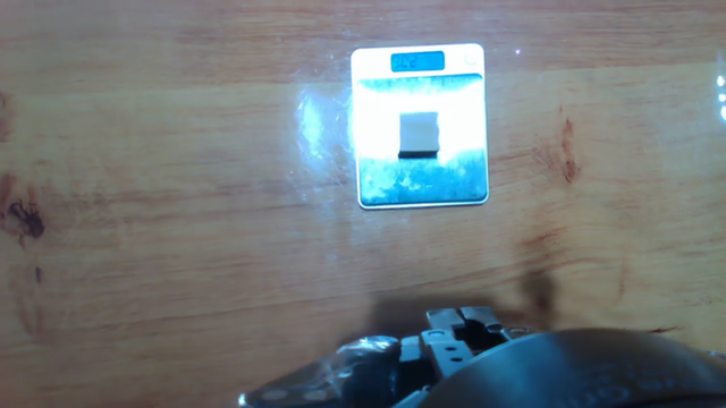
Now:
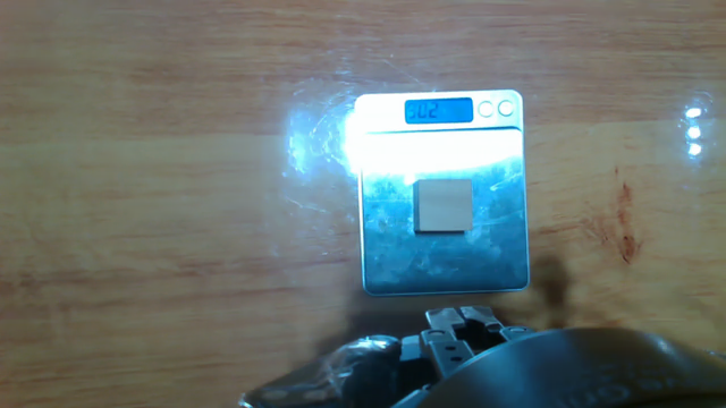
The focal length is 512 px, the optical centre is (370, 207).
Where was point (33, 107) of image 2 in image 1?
[100, 63]
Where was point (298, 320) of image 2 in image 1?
[309, 228]
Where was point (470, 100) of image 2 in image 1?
[442, 53]
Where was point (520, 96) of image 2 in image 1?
[481, 49]
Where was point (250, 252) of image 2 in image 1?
[270, 176]
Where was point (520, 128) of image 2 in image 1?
[481, 75]
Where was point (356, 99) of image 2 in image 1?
[352, 53]
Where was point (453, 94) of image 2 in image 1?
[428, 48]
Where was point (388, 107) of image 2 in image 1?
[377, 59]
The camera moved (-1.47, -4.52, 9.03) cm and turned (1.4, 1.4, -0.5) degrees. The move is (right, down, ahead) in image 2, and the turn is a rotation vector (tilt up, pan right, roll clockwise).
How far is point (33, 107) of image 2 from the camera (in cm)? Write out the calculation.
In image 1: (100, 63)
Lens distortion: small
Without the rotation = (100, 63) rotated by (-1.4, -1.4, 0.5) degrees = (87, 72)
Shift in x = 87 − 33 = 54 px
Pixels from centre = 87 − 370 = -283 px
Depth = (focal length × move right − pixels from centre × move ahead) ÷ shift = (512 × (-1.47) − (-283) × 9.03) ÷ 54 = (-752.64 − (-2555.49)) ÷ 54 = 1802.85 ÷ 54 = 33.4 cm
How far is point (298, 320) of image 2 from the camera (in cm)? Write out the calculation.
In image 1: (309, 228)
Lens distortion: small
Without the rotation = (309, 228) rotated by (-1.4, -1.4, 0.5) degrees = (296, 240)
Shift in y = 240 − 320 = -80 px
Pixels from centre = 240 − 207 = 33 px
Depth = (focal length × move down − pixels from centre × move ahead) ÷ shift = (512 × (-4.52) − 33 × 9.03) ÷ (-80) = (-2314.24 − 297.99) ÷ (-80) = -2612.23 ÷ (-80) = 32.7 cm
